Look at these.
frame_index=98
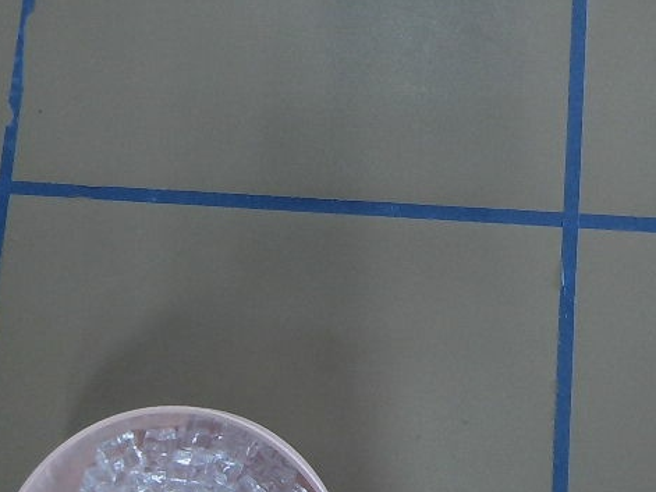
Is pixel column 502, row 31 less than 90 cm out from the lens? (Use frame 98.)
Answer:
yes
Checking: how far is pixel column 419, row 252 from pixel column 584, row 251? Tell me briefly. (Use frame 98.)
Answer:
11.1 cm
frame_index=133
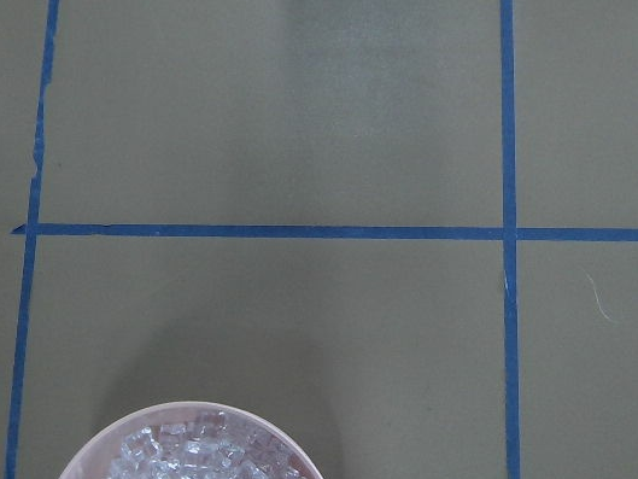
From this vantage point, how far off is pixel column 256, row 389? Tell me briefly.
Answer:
45.0 cm, roughly.
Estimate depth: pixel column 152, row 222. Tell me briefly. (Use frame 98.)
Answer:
I'd say 46.5 cm.
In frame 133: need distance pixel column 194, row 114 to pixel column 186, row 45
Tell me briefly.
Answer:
That's roughly 6.4 cm.
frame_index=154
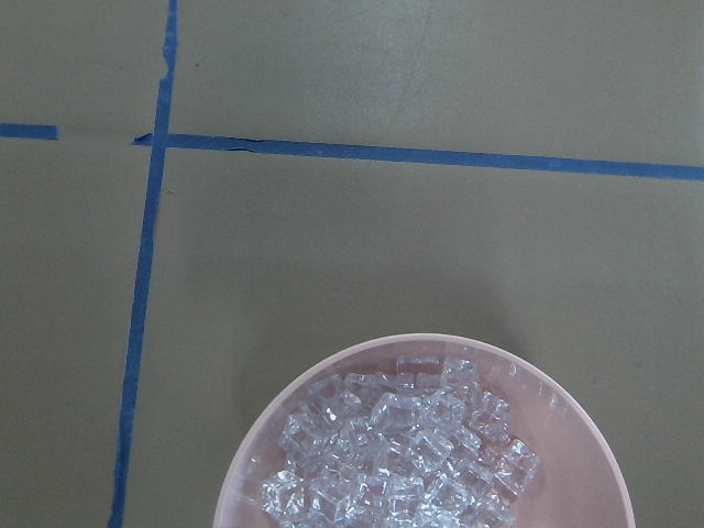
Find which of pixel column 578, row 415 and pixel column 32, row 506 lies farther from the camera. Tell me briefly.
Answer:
That's pixel column 32, row 506.
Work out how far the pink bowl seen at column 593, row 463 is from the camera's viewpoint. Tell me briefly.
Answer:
About 25.8 cm.
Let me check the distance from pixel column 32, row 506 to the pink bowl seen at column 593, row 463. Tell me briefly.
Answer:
About 34.4 cm.
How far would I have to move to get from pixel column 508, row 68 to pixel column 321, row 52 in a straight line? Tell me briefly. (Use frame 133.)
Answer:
15.8 cm or so.
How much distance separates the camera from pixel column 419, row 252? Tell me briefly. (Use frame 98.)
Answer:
I'd say 44.3 cm.
